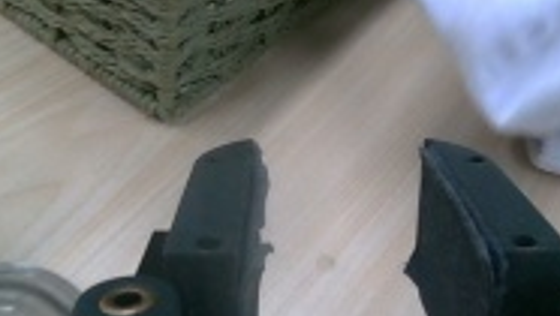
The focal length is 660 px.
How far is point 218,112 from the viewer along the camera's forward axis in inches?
9.87

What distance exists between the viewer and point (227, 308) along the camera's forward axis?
0.234 ft

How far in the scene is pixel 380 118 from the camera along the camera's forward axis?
26.2cm

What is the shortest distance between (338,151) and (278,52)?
5.8 cm

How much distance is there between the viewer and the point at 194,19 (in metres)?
0.218

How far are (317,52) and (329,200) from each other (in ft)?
0.258

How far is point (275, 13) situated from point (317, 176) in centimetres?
7.2

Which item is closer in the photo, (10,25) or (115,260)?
(115,260)

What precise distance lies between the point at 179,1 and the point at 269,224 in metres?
0.079

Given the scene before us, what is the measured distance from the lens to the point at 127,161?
23.0 centimetres

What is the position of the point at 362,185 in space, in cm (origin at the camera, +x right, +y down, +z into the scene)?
(3.0, 1.0, 23.9)

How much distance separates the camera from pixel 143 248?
8.21 inches

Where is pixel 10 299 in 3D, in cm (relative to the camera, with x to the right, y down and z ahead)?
(-7.8, 4.1, 18.8)

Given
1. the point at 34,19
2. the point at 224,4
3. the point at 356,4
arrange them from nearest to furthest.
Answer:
the point at 224,4 → the point at 34,19 → the point at 356,4

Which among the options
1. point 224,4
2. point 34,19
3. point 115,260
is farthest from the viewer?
point 34,19

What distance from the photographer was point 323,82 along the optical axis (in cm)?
27.1

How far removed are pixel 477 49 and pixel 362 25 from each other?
0.119 m

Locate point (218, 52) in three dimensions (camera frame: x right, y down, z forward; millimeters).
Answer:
(-23, -39, 242)

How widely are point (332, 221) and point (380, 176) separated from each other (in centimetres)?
3.0

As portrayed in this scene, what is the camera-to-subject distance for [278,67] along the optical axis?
272 mm

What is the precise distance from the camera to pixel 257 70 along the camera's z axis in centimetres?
26.9

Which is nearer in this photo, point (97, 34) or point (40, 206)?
point (40, 206)
